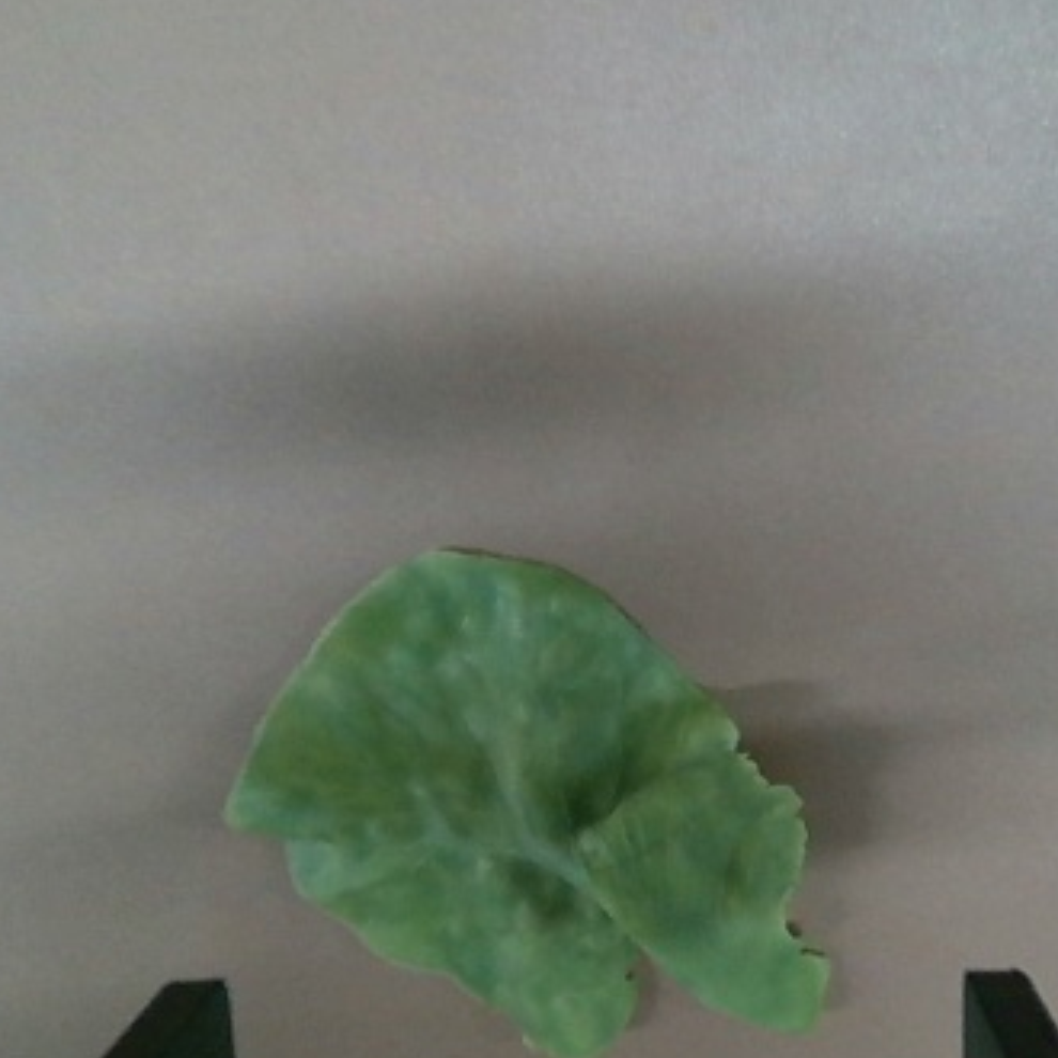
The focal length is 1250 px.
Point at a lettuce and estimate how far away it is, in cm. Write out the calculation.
Position in the image: (533, 803)
Edge pixels: (319, 640), (809, 1018)
Apparent size = sqrt((809 - 319)^2 + (1018 - 640)^2) = 619 px
Real size ≈ 13.0 cm
Depth = focal length * real size / apparent size = 1250 * 13.0 / 619 = 26.3 cm
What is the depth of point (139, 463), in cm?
25.6
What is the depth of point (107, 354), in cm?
25.0
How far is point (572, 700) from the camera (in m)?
0.25
